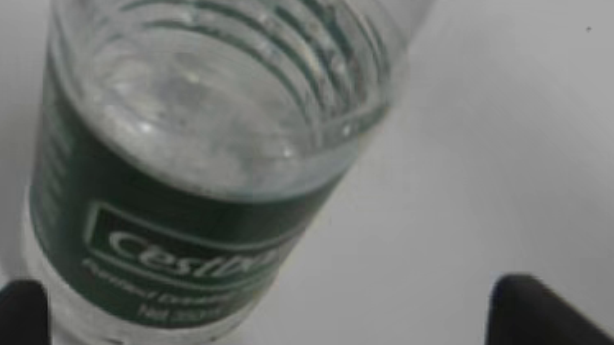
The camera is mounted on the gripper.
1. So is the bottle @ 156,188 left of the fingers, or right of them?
left
